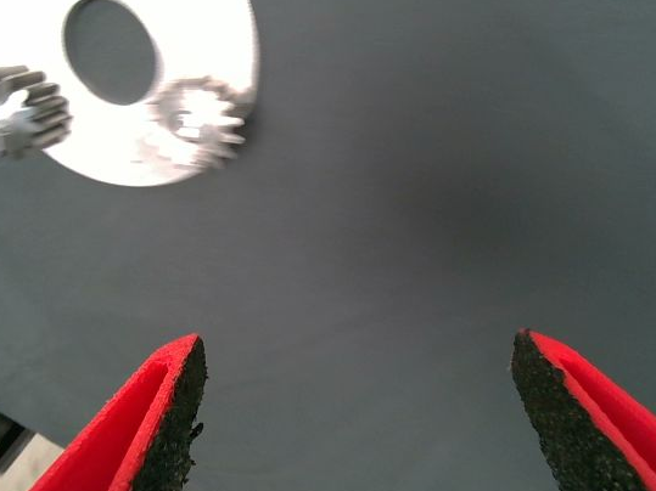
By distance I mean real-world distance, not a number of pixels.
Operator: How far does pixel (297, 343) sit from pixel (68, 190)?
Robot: 0.154 meters.
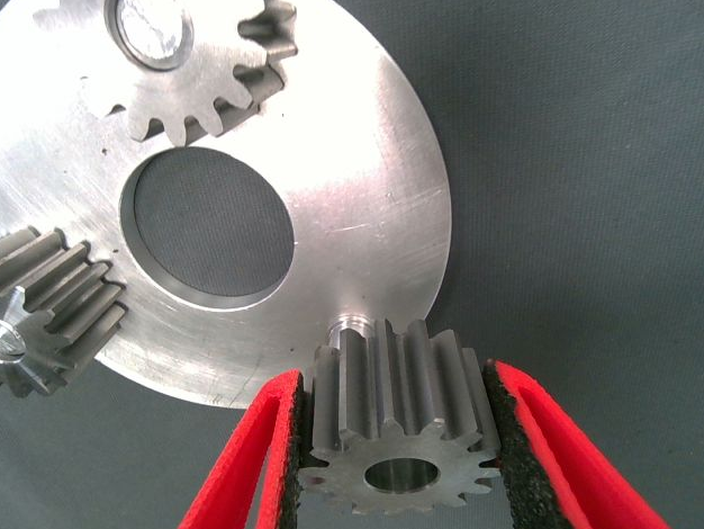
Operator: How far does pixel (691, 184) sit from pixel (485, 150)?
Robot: 0.056 meters.
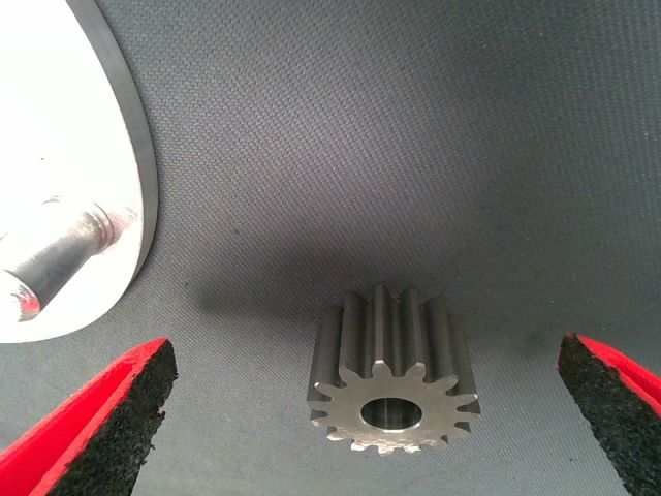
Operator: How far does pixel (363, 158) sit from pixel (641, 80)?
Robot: 0.051 meters.
